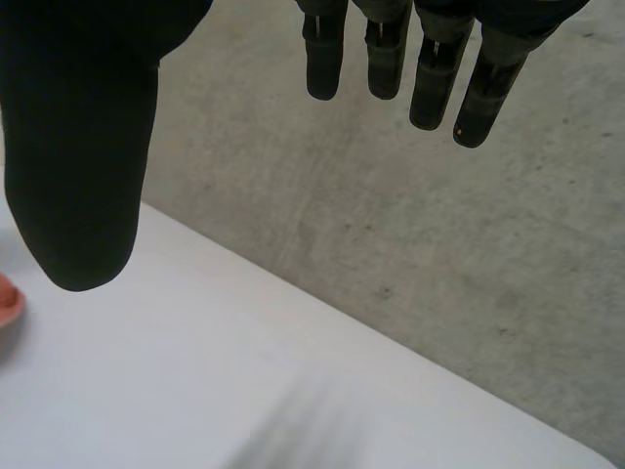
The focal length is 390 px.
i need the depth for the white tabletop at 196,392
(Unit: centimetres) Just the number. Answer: 40.4
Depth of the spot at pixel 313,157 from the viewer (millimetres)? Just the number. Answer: 722
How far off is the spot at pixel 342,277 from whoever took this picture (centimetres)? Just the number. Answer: 72.8
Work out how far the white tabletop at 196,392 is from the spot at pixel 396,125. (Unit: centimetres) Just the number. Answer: 51.4
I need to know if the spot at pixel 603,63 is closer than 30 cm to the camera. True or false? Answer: False
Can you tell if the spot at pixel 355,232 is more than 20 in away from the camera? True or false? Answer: True
